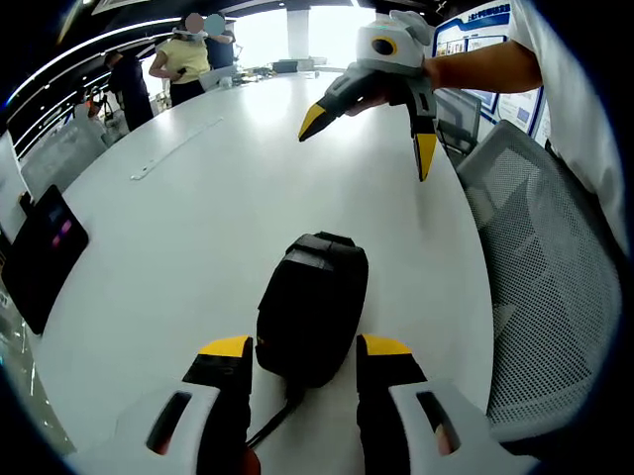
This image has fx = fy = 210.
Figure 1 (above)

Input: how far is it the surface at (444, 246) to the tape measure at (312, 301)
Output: Approx. 204 millimeters.
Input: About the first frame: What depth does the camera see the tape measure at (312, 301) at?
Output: Approx. 84 millimeters.
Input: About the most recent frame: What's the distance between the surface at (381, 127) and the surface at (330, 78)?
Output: Approx. 1058 millimeters.
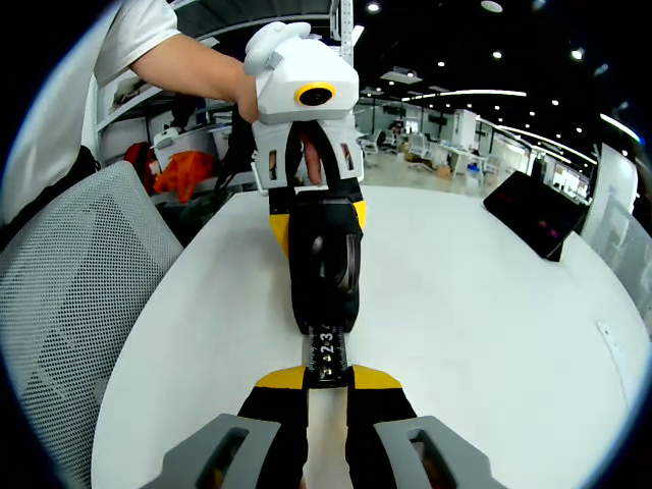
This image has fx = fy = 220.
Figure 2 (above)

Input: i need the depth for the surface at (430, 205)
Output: Approx. 379 millimeters.
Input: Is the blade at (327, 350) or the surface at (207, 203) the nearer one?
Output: The blade at (327, 350).
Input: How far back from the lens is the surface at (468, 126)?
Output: Approx. 3650 millimeters.
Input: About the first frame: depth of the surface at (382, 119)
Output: Approx. 504 millimeters.
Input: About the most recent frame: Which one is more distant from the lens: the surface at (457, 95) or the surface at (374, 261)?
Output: The surface at (457, 95).
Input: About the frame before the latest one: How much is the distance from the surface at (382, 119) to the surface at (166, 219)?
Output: Approx. 581 millimeters.
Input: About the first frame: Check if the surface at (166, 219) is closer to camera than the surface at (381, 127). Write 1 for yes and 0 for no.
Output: 1
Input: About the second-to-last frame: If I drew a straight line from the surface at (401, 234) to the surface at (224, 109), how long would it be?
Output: Approx. 720 millimeters.
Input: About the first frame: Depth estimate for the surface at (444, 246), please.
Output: Approx. 213 millimeters.
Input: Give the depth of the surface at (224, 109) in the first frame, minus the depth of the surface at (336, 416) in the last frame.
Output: 490 millimeters.
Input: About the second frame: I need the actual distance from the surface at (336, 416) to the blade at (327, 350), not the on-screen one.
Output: Approx. 42 millimeters.
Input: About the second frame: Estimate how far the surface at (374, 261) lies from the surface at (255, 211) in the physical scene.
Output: Approx. 226 millimeters.
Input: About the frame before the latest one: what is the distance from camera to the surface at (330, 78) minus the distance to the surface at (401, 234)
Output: Approx. 891 millimeters.
